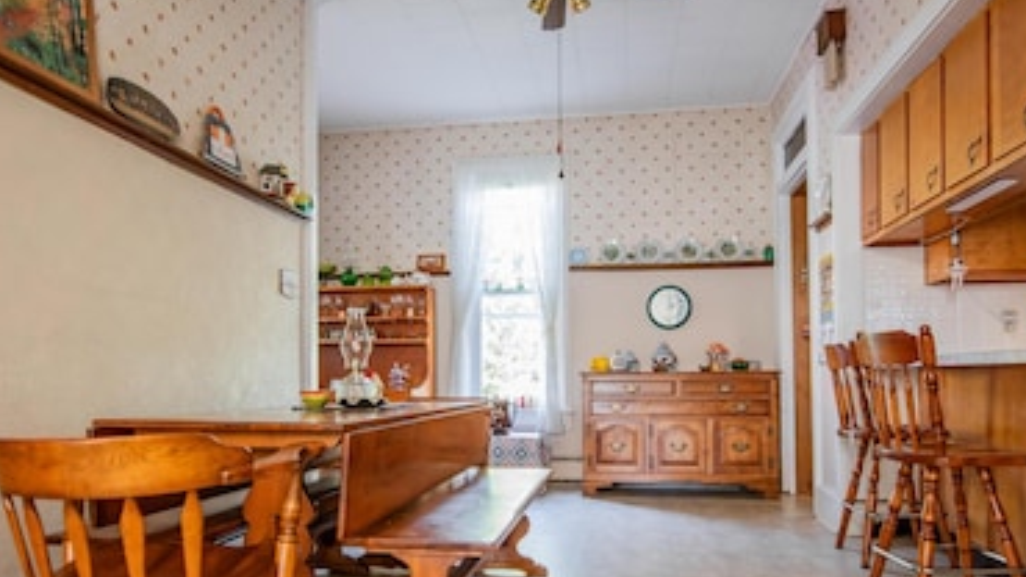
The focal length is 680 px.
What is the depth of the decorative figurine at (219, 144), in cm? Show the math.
Endpoints: (212, 104), (229, 175)
Actual size ≈ 32.3 cm
Size in the image = √((229 - 212)² + (175 - 104)²) = 73 px
Depth = focal length × actual size / size in the image = 680 × 32.3 / 73 = 300.9 cm
